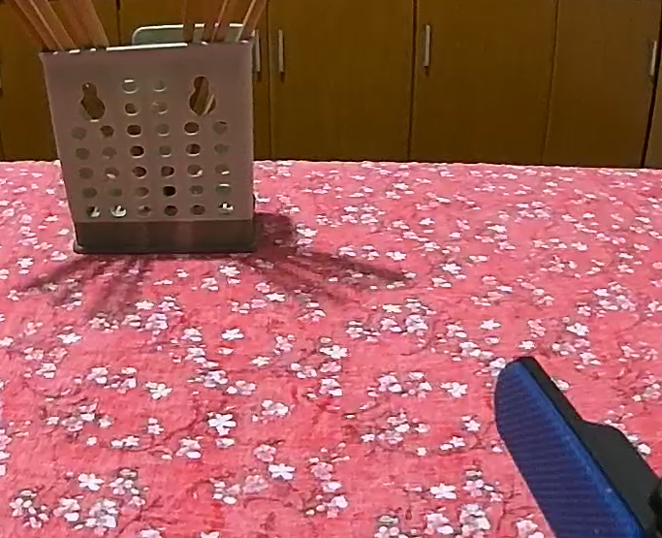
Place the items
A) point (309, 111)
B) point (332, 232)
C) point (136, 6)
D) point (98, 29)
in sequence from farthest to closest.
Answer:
point (309, 111) > point (136, 6) > point (332, 232) > point (98, 29)

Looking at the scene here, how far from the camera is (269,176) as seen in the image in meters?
0.517

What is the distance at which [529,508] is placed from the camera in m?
0.232

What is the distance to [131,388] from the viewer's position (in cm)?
28.4

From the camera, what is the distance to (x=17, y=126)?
1.447 m

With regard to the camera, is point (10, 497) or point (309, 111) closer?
point (10, 497)

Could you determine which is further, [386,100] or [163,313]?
[386,100]

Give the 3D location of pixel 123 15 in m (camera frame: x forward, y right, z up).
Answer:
(1.340, -0.512, 0.631)

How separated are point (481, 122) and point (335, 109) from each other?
415mm

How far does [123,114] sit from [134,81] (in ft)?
0.074

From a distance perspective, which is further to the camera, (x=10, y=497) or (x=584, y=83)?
(x=584, y=83)

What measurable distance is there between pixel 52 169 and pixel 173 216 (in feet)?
0.678

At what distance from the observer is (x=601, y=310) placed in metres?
0.353

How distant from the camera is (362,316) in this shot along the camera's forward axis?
1.144ft

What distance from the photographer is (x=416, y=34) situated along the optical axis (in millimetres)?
1457

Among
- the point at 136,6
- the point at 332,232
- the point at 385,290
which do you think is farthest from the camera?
the point at 136,6

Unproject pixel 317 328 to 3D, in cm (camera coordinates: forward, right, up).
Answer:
(33.8, -0.7, -3.3)

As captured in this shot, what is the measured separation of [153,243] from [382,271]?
155 mm

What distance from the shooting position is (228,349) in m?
0.317

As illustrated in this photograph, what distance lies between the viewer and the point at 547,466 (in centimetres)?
9.5

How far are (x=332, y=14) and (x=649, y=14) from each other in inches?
38.04

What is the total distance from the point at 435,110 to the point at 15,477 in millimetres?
1503

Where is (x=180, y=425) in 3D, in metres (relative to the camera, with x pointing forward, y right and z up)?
(0.268, -0.068, -0.074)
